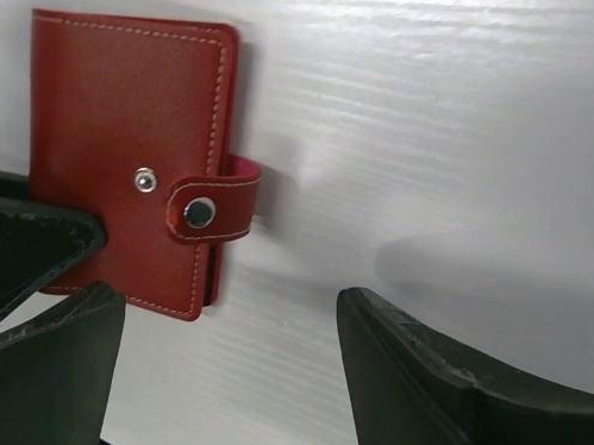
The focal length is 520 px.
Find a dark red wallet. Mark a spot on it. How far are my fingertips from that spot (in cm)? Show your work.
Where the fingertips would meet: at (227, 291), depth ≈ 14.9 cm
Dark red wallet: at (133, 162), depth ≈ 18.3 cm
Ahead = object depth − fingertip depth = 18.3 − 14.9 = 3.4 cm
Right of the fingertips ≈ -3.4 cm
Down from the fingertips ≈ -4.2 cm
Distance = √(ahead² + right² + down²) = √(3.4² + (-3.4)² + (-4.2)²) = 6.4 cm
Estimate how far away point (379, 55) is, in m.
0.152
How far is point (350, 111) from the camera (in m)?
0.161
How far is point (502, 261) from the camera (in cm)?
15.0
